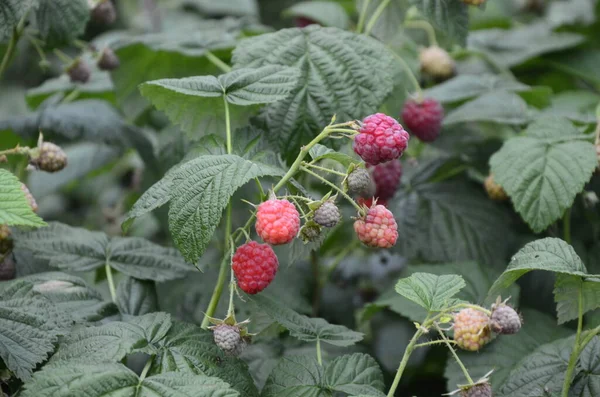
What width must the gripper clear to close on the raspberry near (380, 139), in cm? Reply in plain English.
The width of the raspberry near (380, 139) is 1.9 cm.
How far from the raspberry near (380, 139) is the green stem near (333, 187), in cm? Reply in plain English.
Straight-line distance, the green stem near (333, 187) to the raspberry near (380, 139): 2.6 cm.
